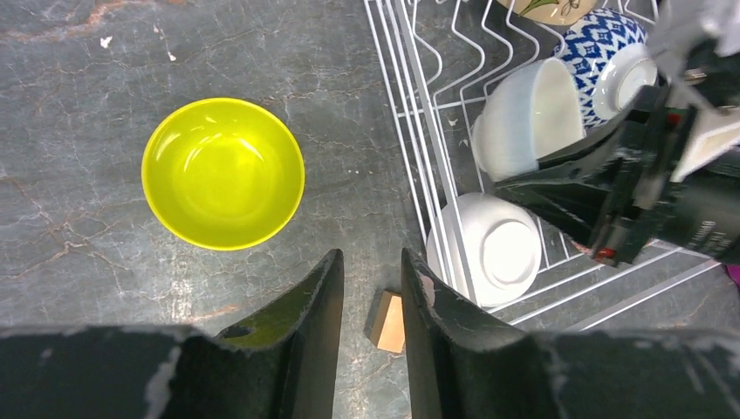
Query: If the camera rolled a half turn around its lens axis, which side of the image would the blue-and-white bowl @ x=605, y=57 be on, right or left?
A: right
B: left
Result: B
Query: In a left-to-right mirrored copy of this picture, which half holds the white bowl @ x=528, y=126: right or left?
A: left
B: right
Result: A
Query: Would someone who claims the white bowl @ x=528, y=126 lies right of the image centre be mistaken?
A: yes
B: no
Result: B
